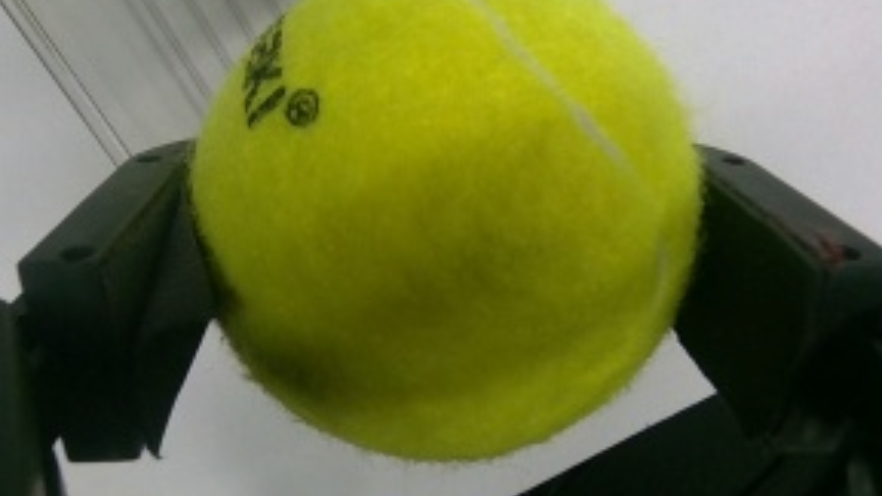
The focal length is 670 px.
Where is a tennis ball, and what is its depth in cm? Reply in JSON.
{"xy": [445, 176], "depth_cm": 6.9}
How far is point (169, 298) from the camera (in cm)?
8.4
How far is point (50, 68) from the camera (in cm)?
18.9
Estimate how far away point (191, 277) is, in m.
0.086
